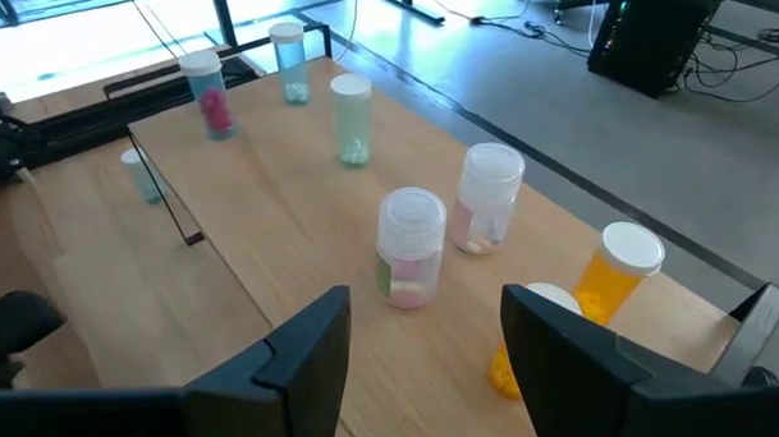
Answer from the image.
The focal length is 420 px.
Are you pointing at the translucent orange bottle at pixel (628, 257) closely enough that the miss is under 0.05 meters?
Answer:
No
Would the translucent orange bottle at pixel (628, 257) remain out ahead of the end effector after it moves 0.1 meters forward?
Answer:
No
